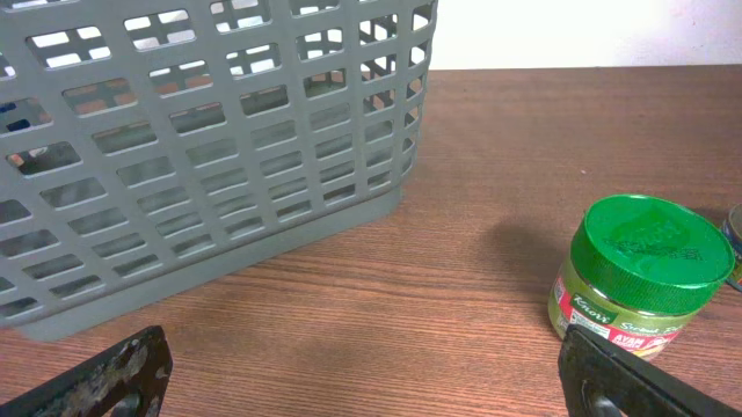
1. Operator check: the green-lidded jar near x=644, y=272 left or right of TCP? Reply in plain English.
To line up with the green-lidded jar near x=644, y=272, the gripper must shift right.
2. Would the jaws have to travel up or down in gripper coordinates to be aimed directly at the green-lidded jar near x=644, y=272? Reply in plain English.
To aim directly at the green-lidded jar near x=644, y=272, the end effector must shift, in its own frame, down.
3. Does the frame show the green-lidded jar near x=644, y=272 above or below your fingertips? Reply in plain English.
In the frame, the green-lidded jar near x=644, y=272 is above the fingertips.
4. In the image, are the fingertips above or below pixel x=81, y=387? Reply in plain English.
The fingertips appear above pixel x=81, y=387 in the image.
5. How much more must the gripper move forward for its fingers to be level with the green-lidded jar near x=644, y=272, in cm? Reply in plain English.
Measured along the approach axis, the fingertips are short of the green-lidded jar near x=644, y=272 by 7.8 cm.
